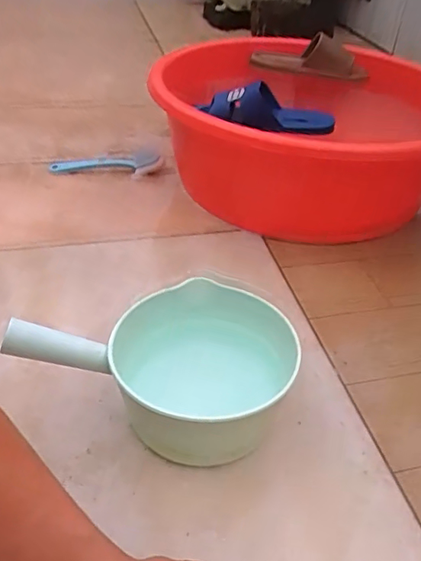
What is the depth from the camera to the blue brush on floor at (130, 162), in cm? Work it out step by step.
Opposite edges: (51, 172), (161, 156)
Actual size across the line of sight: about 22.1 cm
Apparent size = sqrt((161 - 51)^2 + (172 - 156)^2) = 111 px
Focal length: about 520 px
Distance = focal length * actual size / apparent size = 520 * 22.1 / 111 = 103.5 cm
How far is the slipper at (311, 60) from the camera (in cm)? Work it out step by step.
Opposite edges: (250, 56), (367, 73)
Actual size across the line of sight: about 24.7 cm
Apparent size = sqrt((367 - 250)^2 + (73 - 56)^2) = 118 px
Distance = focal length * actual size / apparent size = 520 * 24.7 / 118 = 108.8 cm
